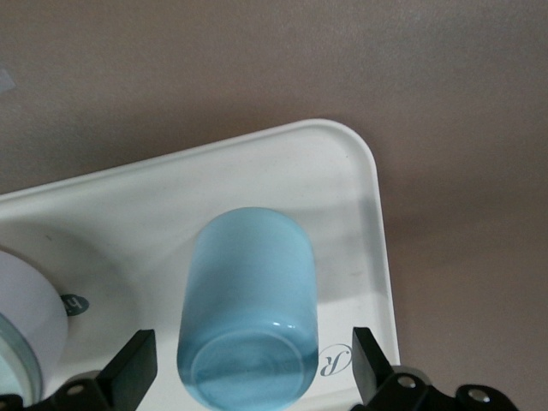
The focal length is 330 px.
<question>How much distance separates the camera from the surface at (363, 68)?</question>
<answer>0.172 metres</answer>
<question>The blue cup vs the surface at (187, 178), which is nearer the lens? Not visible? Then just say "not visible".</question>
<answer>the blue cup</answer>
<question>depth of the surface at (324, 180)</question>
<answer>0.190 metres</answer>
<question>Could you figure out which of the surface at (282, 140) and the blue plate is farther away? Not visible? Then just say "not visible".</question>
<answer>not visible</answer>
